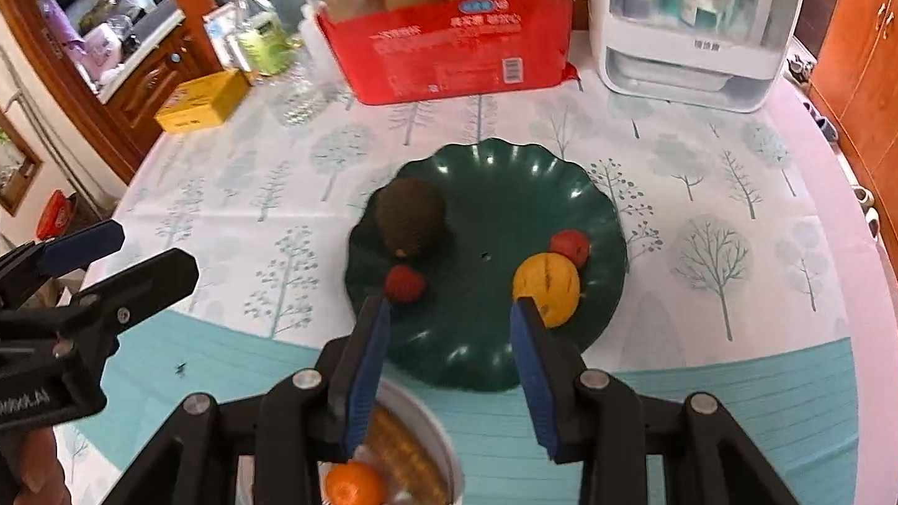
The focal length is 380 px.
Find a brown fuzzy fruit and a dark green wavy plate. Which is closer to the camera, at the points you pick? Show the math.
Brown fuzzy fruit: at (411, 208), depth ≈ 31.3 cm
Dark green wavy plate: at (507, 196), depth ≈ 35.9 cm
Depths: 31.3 < 35.9
Answer: brown fuzzy fruit
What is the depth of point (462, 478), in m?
0.230
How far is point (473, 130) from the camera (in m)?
0.434
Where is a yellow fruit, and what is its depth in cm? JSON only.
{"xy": [545, 278], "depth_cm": 25.6}
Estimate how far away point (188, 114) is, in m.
0.537
